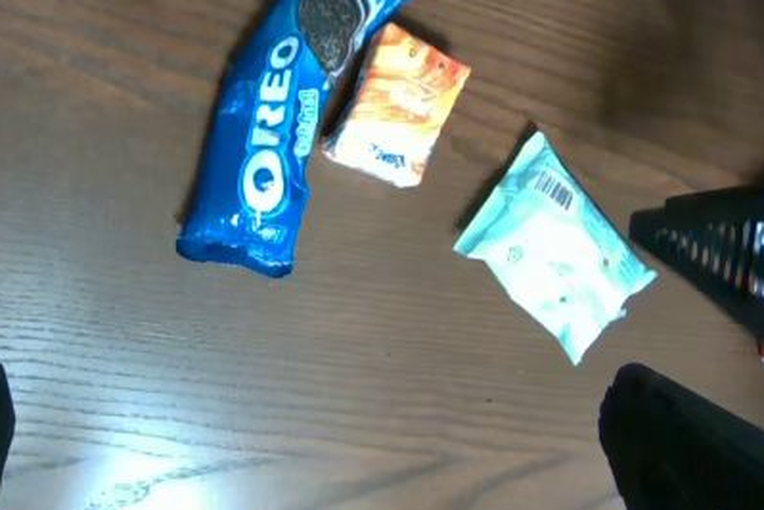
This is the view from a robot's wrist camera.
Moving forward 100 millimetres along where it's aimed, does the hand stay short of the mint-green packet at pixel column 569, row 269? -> Yes
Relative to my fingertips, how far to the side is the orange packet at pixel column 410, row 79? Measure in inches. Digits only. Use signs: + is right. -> +2.1
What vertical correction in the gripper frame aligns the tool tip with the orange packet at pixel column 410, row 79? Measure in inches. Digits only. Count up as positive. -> -0.9
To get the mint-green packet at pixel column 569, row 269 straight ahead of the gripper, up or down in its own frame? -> down
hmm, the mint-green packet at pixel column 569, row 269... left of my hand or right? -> right
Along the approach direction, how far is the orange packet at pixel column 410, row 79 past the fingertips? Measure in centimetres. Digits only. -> 23.5
